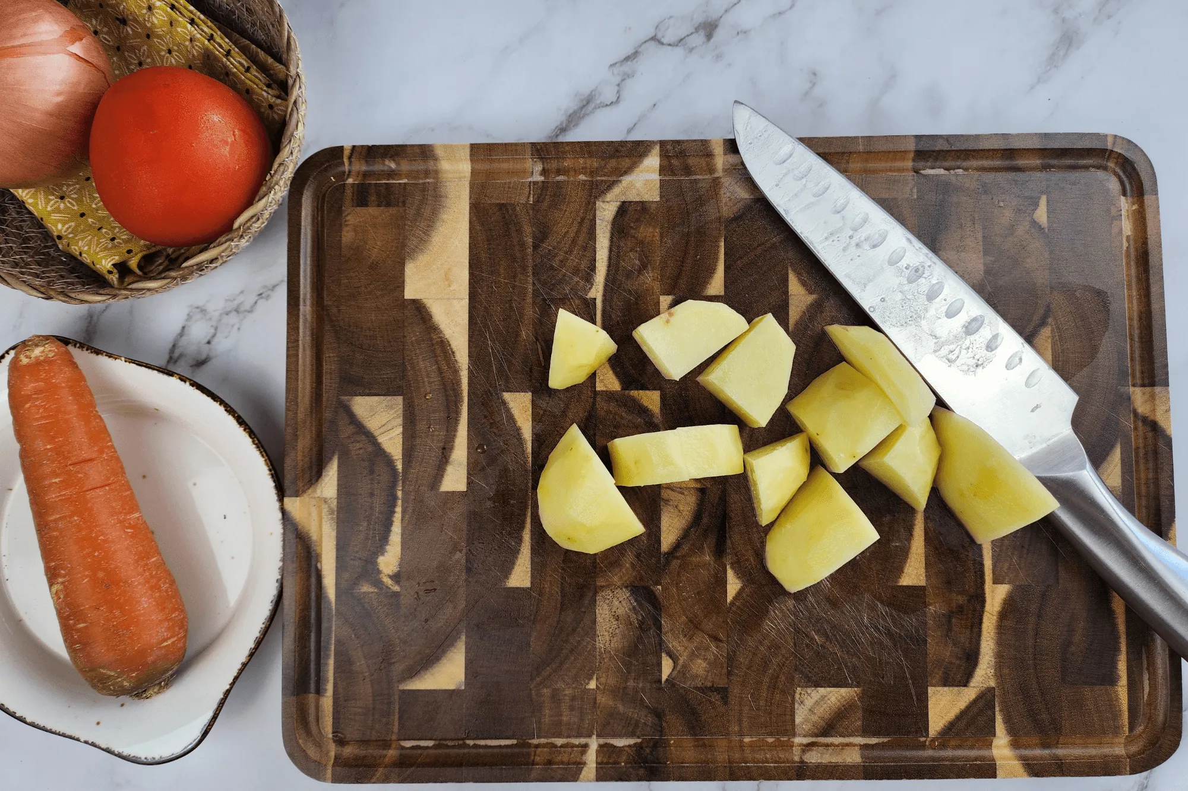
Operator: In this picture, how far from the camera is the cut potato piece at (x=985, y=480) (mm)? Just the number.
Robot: 382
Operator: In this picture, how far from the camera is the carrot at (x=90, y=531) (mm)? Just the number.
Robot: 399
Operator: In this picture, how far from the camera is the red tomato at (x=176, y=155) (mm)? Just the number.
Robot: 345
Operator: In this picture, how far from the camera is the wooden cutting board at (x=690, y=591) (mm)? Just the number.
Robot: 405
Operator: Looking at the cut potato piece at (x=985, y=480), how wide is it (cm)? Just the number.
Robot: 3.6
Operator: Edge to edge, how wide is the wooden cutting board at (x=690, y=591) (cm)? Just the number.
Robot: 29.6
